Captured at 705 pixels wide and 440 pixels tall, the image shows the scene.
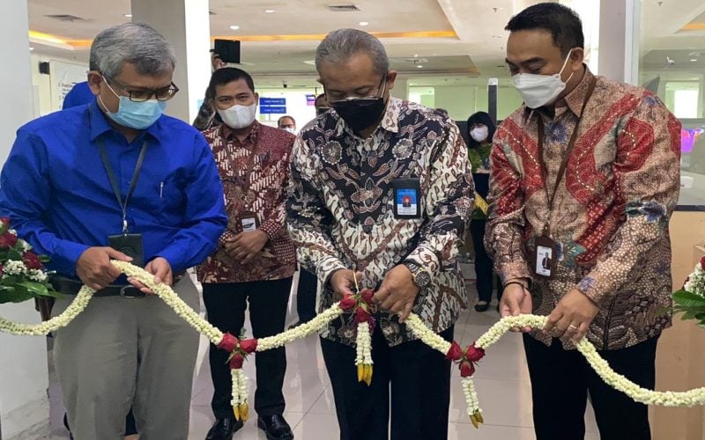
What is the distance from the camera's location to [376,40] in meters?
1.70

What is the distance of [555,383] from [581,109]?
79cm

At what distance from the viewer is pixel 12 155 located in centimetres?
180

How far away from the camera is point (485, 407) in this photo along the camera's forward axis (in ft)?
11.6

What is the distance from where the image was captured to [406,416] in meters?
1.88

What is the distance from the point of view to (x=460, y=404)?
362 centimetres

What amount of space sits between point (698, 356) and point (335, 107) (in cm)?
169

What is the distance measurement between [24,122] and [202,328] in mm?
1194

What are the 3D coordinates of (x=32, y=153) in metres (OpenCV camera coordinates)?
(-0.88, -0.18, 1.78)

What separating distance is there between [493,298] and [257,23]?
7884mm

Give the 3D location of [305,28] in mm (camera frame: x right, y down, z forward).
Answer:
(-924, -3755, 12680)

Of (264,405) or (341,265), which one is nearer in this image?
(341,265)

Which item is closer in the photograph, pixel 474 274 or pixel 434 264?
pixel 434 264

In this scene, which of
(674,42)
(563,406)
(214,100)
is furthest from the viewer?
(674,42)

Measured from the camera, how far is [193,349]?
80.3 inches

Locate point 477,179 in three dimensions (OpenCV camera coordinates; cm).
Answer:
(111, -36, 575)

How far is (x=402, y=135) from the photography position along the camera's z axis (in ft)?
5.88

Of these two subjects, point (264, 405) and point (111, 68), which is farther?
point (264, 405)

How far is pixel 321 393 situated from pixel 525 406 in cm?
115

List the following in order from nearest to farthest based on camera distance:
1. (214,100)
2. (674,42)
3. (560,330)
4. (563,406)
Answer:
1. (560,330)
2. (563,406)
3. (214,100)
4. (674,42)

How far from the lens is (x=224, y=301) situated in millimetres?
2979

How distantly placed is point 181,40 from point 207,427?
428 cm

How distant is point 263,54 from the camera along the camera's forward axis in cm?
1619
